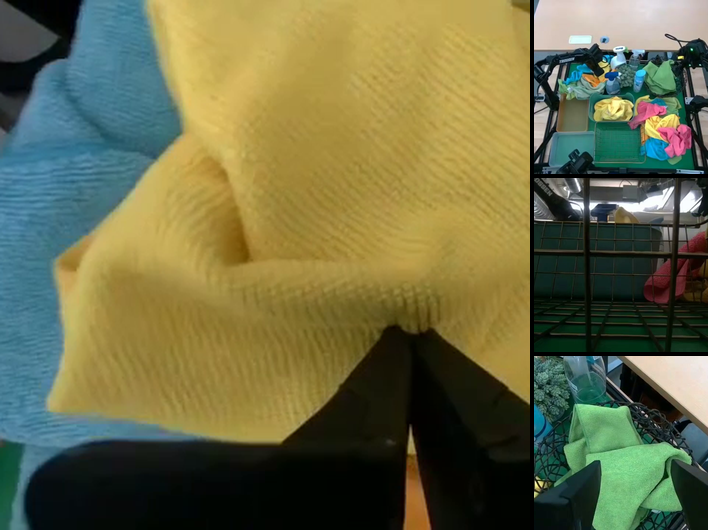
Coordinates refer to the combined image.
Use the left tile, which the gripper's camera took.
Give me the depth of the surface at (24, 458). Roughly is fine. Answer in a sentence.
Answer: The surface at (24, 458) lies at roughly 16 cm from the camera.
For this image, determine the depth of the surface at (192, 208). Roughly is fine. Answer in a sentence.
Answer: The distance between the lens and the surface at (192, 208) is 10 cm.
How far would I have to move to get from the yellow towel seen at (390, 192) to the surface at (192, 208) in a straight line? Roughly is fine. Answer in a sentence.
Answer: As the crow flies, the yellow towel seen at (390, 192) to the surface at (192, 208) is 4 cm.
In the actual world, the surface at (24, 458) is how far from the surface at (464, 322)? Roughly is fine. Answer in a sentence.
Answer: The direct distance between the surface at (24, 458) and the surface at (464, 322) works out to 14 cm.
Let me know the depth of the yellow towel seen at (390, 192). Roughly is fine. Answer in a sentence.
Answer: The distance from the camera to the yellow towel seen at (390, 192) is 10 cm.
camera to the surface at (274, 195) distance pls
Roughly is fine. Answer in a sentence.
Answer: The estimated depth of the surface at (274, 195) from the camera is 10 cm.
